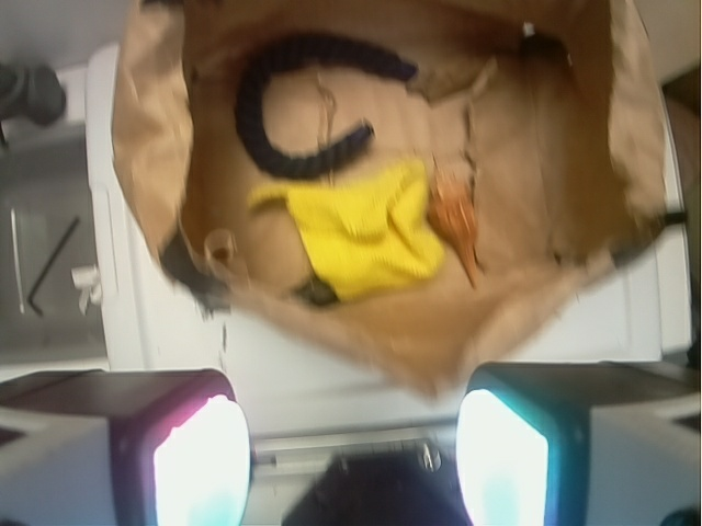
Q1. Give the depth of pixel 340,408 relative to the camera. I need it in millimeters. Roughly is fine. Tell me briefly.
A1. Roughly 264 mm from the viewpoint.

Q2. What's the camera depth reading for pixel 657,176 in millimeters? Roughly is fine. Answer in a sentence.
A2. Pixel 657,176 sits about 143 mm away.

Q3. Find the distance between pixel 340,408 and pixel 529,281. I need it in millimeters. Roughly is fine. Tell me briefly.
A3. Approximately 159 mm.

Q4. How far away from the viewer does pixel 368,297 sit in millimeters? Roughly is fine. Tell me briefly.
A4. About 247 mm from the camera.

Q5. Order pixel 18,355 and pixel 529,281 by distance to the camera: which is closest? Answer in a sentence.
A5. The nearer one is pixel 529,281.

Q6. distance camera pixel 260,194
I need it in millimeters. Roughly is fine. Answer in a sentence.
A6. The camera is 249 mm from pixel 260,194.

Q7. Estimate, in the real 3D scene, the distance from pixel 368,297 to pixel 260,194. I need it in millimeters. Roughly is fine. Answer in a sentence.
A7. I get 102 mm.

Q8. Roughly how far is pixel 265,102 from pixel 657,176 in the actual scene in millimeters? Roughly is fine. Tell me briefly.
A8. Estimated: 236 mm.

